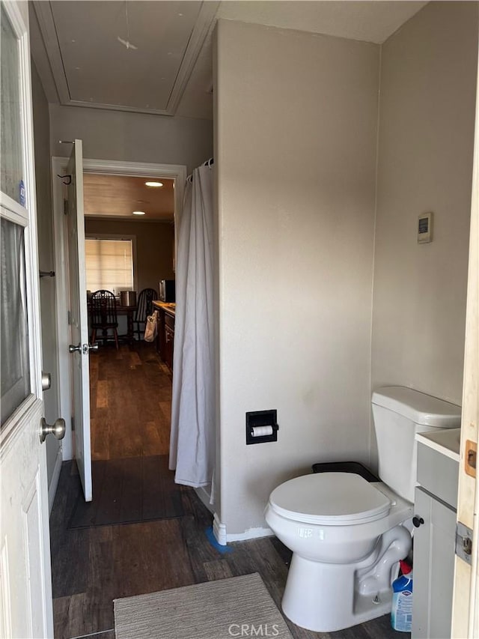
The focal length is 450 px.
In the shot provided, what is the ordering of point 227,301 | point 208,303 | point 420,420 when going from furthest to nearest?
point 208,303
point 227,301
point 420,420

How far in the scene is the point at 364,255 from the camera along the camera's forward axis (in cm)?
225

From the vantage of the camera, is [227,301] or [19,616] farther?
[227,301]

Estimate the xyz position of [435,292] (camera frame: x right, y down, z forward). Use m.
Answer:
(0.79, -0.11, 1.81)

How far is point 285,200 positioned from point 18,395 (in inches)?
59.3

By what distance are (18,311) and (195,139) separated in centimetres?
230

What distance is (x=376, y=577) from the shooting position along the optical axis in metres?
1.77

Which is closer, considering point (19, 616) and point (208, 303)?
point (19, 616)

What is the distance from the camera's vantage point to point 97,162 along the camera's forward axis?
111 inches

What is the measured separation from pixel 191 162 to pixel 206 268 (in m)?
0.99

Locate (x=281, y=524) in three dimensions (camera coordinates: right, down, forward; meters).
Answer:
(0.15, 0.74, 1.62)

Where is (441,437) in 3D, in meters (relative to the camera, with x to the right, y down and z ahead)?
(0.60, 0.35, 1.33)

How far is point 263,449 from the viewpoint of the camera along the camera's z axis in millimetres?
2182

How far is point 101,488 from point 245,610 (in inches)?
52.4

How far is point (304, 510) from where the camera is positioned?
1620 mm

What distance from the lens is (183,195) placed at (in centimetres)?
301

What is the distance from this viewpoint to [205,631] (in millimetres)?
1626

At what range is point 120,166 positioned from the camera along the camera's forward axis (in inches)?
113

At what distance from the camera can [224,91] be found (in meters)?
2.01

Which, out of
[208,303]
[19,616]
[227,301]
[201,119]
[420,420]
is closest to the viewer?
[19,616]

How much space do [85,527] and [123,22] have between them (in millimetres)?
2399

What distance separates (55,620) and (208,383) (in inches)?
49.2
